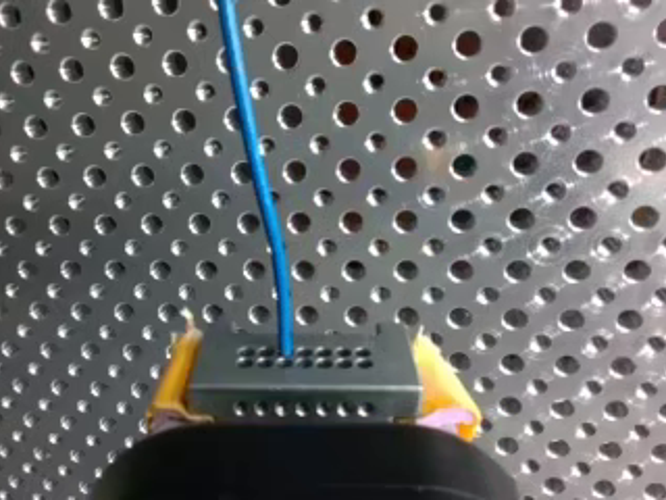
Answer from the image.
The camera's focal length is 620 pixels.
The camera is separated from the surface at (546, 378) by 25.2 cm.
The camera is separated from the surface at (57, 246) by 25.6 cm.
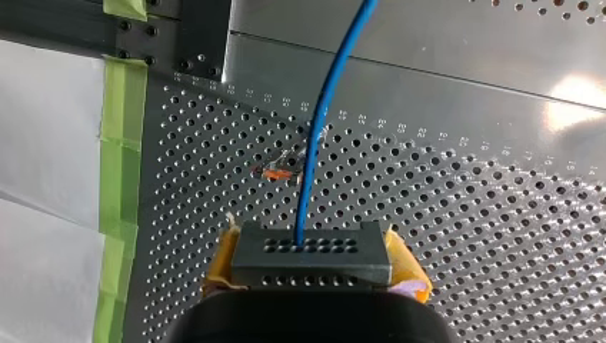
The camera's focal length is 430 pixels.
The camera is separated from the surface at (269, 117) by 44.9 cm.
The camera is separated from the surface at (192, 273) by 52.4 cm.
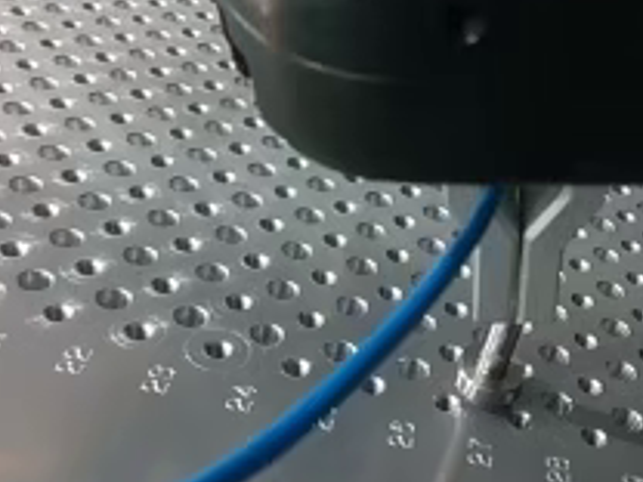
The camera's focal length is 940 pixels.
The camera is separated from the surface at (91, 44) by 37.4 cm.
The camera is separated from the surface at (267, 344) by 24.9 cm.
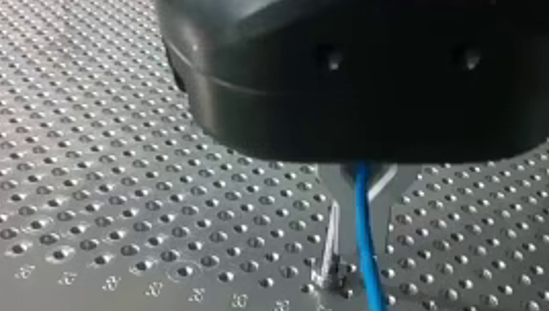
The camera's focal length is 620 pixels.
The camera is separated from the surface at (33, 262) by 29.9 cm.
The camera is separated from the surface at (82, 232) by 32.2 cm.
